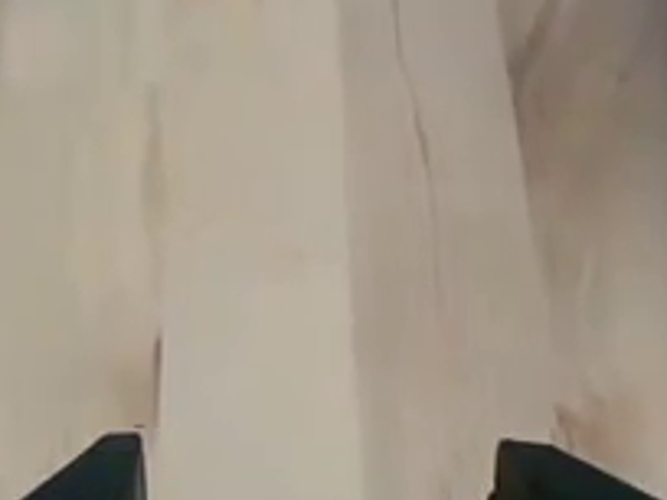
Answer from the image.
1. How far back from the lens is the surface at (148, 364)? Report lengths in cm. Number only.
24.3
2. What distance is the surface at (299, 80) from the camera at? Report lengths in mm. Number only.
285
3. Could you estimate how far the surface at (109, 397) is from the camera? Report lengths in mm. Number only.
238
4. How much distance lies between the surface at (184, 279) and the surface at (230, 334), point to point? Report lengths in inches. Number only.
0.7
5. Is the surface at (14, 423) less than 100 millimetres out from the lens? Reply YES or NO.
NO
